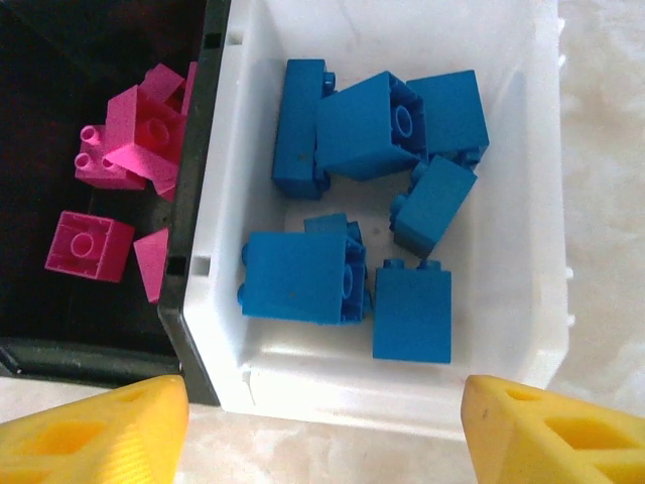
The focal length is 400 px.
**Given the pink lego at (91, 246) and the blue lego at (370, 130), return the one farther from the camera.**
the pink lego

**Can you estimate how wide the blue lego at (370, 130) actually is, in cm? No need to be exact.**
approximately 5 cm

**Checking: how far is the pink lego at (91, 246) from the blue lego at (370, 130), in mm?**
approximately 155 mm

